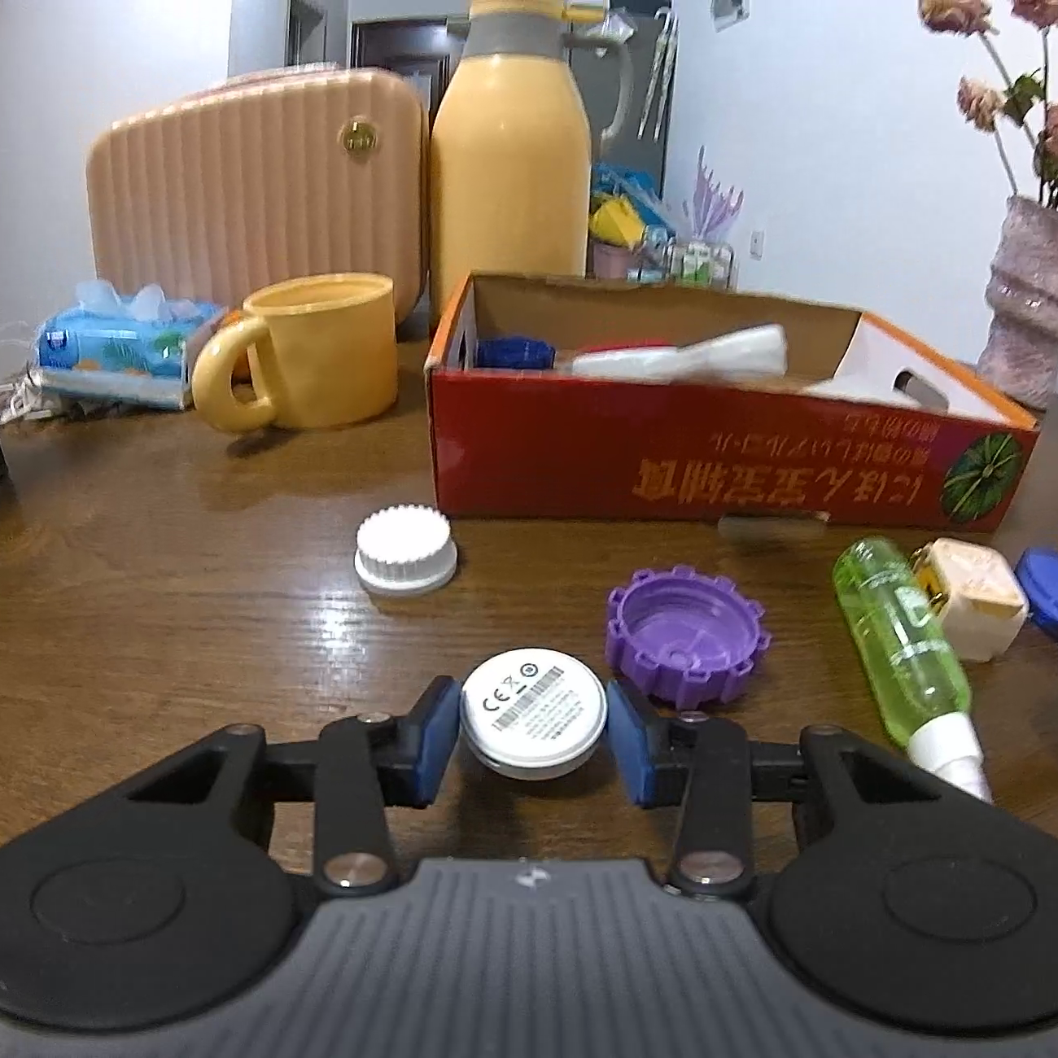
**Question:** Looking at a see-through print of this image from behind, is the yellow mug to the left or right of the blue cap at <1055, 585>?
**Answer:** right

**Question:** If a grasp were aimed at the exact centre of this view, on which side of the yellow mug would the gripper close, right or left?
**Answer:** right

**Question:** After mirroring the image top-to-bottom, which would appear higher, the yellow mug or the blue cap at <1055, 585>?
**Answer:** the blue cap

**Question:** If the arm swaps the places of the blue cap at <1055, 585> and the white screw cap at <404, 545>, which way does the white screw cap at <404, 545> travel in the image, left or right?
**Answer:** right

